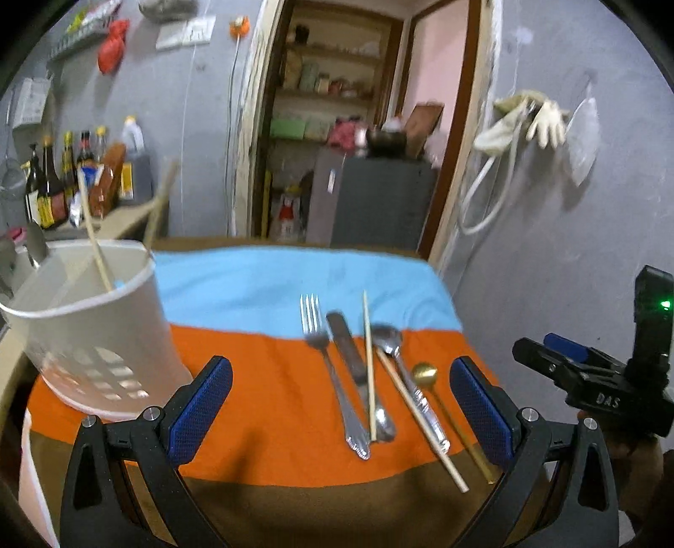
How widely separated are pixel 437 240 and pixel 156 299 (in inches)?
37.32

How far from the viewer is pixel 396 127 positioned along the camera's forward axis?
1.09 meters

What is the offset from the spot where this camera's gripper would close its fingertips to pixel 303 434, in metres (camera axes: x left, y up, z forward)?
(0.026, -0.078, 0.041)

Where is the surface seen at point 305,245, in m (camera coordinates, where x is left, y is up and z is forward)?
(0.049, 0.058, 0.386)

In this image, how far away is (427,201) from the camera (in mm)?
1199

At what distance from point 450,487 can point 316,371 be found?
157 mm

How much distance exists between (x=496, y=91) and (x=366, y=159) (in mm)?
623

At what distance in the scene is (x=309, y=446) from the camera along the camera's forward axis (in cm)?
16.3

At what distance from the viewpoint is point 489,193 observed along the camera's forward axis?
2.553 feet

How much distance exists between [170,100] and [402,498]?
0.88m

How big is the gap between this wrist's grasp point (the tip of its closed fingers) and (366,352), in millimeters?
132

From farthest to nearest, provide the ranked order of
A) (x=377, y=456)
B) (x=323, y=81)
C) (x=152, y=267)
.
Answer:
(x=323, y=81) → (x=377, y=456) → (x=152, y=267)

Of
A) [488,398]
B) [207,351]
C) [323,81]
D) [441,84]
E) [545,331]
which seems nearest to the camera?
[488,398]

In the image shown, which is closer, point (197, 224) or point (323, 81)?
point (197, 224)

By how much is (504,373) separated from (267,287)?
0.82 meters

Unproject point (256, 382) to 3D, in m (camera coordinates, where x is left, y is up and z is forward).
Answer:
(0.070, -0.084, 0.203)

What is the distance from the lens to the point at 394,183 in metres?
1.10

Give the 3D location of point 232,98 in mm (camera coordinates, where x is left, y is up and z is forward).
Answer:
(279, 490, 509)

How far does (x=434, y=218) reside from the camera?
3.063ft

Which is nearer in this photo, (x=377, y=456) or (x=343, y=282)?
(x=377, y=456)

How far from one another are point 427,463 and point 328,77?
85.40 inches

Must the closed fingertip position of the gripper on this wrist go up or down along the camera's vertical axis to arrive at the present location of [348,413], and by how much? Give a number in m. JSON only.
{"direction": "down", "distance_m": 0.071}

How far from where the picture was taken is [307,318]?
0.931 ft

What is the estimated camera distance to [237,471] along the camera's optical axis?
0.13 metres

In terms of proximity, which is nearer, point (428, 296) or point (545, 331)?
point (428, 296)

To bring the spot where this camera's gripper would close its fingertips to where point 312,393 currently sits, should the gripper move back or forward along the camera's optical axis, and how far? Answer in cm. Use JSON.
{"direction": "forward", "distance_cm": 7.5}

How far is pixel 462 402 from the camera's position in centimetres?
9.1
